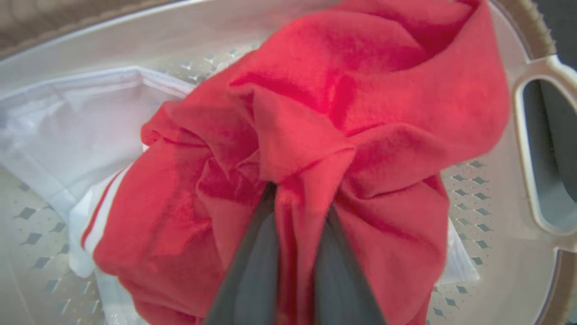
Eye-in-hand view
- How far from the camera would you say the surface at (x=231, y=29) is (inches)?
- ~4.0in
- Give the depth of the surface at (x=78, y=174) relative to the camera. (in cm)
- ~11.2cm
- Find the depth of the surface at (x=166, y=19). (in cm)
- ~8.6cm
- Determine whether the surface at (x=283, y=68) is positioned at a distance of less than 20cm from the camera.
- yes
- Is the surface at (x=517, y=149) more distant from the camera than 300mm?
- no
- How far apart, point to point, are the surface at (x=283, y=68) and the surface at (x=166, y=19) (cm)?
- ~5.1cm
